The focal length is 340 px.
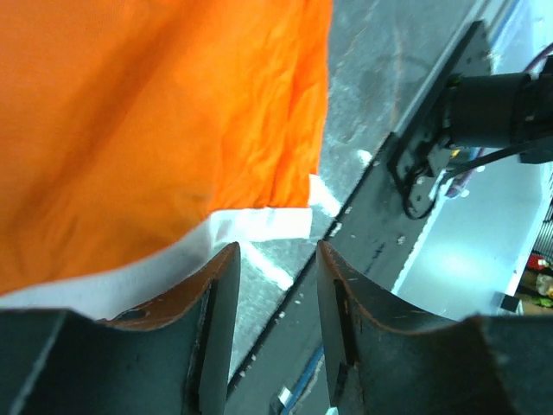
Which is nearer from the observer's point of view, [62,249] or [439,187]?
[62,249]

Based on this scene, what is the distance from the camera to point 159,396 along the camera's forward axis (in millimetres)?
59

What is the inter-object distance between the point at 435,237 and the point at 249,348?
0.819 feet

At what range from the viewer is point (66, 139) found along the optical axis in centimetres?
12.3

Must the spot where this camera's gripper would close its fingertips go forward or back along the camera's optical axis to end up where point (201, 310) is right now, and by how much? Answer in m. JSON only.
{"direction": "back", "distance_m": 0.067}

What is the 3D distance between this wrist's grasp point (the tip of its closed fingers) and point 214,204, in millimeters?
43

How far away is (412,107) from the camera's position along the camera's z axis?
28.8 cm

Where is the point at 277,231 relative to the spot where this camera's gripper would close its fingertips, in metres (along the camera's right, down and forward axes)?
(-0.001, -0.005, 0.056)

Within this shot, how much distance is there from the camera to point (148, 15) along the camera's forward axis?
13.3 centimetres

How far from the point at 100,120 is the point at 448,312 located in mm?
457

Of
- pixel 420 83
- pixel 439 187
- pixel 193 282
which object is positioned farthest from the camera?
pixel 439 187

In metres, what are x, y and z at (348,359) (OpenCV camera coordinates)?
(0.016, 0.036, 0.080)

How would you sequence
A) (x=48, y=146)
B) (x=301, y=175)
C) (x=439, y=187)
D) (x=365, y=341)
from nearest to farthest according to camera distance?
(x=365, y=341) → (x=48, y=146) → (x=301, y=175) → (x=439, y=187)

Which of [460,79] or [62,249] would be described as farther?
[460,79]

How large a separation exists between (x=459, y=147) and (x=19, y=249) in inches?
13.09

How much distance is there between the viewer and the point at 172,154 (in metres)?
0.145

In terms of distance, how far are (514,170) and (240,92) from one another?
1.746ft

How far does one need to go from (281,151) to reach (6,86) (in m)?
0.119

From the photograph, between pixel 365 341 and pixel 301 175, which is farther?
pixel 301 175

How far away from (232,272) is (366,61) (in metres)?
0.186

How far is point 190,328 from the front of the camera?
0.070 m

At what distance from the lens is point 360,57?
23.2cm

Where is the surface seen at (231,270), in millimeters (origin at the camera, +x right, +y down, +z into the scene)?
(-18, 22, 121)

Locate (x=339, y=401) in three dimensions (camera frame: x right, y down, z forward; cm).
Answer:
(1.6, 5.4, 9.4)

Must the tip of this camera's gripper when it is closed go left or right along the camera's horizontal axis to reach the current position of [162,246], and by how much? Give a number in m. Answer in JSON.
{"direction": "left", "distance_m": 0.054}

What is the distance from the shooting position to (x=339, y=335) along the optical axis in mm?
91

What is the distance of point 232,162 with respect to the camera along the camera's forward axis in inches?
6.59
